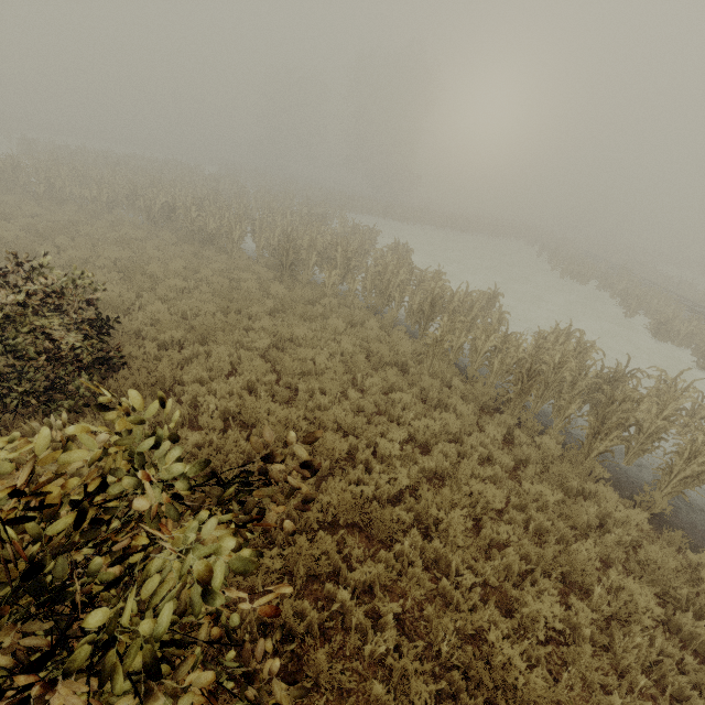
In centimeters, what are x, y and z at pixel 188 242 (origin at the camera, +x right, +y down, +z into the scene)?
(-758, -508, 1633)

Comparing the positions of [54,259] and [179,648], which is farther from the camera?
[54,259]

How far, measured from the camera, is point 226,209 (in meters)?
18.2

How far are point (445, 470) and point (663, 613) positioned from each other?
341cm

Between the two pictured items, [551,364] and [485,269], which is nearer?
[551,364]

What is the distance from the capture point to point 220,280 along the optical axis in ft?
39.2

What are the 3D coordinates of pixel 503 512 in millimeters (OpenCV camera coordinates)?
(2654, 2808, 6176)

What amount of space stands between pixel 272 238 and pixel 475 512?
566 inches

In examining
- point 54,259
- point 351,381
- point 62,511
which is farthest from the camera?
point 54,259

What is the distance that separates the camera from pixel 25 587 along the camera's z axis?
5.95ft

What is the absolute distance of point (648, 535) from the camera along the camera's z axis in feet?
21.0

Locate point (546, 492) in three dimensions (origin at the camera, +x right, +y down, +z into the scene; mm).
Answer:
(3316, 2395, 6012)

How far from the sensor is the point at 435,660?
4145 mm

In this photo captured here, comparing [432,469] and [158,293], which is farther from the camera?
[158,293]

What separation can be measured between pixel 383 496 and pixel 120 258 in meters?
12.5

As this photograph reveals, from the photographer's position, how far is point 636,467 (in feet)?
26.9

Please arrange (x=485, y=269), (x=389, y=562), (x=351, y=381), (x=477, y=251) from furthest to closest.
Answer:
1. (x=477, y=251)
2. (x=485, y=269)
3. (x=351, y=381)
4. (x=389, y=562)

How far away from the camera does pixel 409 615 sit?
4.52m

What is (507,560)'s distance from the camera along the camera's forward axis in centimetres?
516

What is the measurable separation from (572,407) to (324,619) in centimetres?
694

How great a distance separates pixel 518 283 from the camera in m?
24.5

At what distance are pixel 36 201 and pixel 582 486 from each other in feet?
79.7
